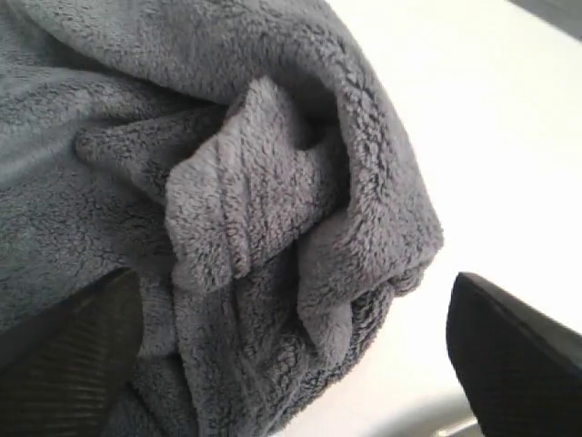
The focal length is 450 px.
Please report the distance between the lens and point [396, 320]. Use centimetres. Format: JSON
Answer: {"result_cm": 21.9}
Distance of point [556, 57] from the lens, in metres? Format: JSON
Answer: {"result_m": 0.266}
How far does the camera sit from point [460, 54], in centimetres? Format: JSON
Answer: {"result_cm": 26.0}
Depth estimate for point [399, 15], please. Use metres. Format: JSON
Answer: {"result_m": 0.262}
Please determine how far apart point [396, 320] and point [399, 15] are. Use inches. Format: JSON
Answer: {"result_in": 6.7}
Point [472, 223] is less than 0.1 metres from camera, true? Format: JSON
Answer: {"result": false}
